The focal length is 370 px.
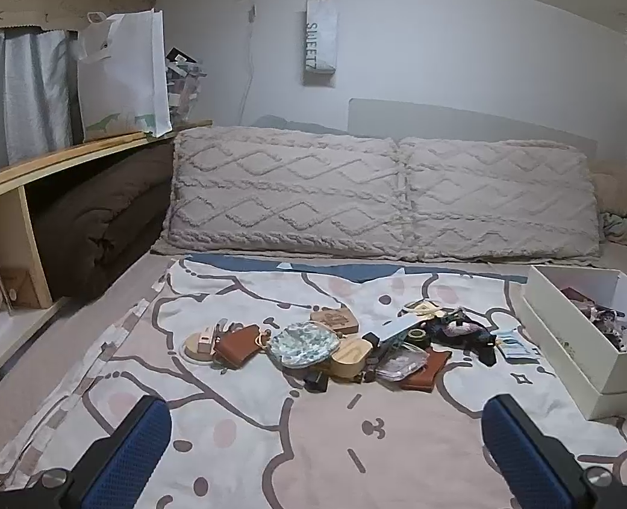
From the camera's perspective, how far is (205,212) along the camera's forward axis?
3.049ft

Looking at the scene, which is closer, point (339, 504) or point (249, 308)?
point (339, 504)

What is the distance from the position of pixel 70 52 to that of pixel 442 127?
1369 mm

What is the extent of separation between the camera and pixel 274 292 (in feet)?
2.383

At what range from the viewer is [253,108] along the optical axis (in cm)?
140.4

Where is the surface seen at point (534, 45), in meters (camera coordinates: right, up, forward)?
(0.910, 0.914, 1.172)

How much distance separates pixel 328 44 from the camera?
1.193 m

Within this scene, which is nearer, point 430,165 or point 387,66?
point 430,165

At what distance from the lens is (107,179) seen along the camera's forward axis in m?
0.750

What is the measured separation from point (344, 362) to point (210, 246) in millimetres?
550

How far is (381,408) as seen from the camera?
0.443m

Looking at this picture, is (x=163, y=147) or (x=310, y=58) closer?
(x=163, y=147)

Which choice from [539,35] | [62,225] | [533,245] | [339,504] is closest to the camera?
[339,504]

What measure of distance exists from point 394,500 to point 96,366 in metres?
0.429

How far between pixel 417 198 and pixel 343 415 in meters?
0.740

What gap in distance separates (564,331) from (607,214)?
37.91 inches

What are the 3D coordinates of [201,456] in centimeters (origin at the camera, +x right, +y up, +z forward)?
(-12.7, -22.0, 35.2)

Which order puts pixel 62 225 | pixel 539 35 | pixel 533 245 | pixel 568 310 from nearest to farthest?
pixel 568 310
pixel 62 225
pixel 533 245
pixel 539 35

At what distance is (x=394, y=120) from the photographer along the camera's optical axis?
137.3 centimetres

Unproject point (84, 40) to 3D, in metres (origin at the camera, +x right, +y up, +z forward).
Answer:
(-0.620, 0.603, 0.738)

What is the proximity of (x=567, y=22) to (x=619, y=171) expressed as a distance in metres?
0.698

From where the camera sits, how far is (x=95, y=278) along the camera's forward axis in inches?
25.72

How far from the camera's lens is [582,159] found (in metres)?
0.979
